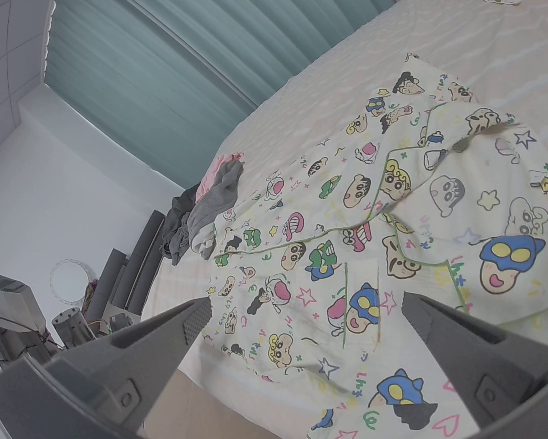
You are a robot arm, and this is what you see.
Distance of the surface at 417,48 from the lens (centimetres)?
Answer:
29.4 centimetres
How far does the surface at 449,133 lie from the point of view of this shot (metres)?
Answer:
0.162 metres
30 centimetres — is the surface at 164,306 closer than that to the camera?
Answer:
no
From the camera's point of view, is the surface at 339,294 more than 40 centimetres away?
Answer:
no
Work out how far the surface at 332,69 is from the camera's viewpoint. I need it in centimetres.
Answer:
63.1 centimetres
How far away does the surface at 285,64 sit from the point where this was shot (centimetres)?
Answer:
124.6 centimetres
